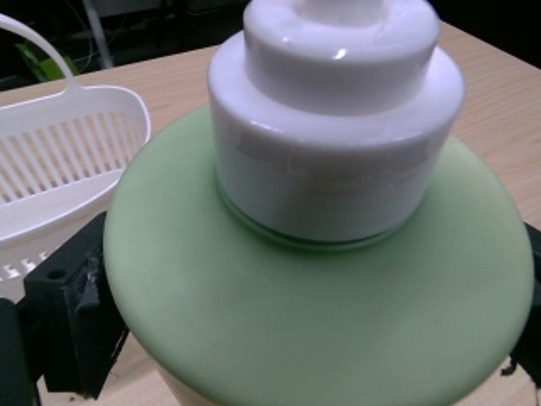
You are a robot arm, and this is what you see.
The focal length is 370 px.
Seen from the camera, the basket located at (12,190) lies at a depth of 26.2 cm.
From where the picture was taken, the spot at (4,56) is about 140.7 cm away.
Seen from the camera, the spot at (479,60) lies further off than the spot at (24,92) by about 7.2 cm.
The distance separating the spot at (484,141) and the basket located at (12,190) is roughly 42.6 cm.
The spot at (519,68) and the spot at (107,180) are 52.3 cm apart.
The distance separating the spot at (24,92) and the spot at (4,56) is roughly 130.9 cm.
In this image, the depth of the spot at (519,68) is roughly 48.3 cm.
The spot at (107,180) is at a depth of 28.5 cm.
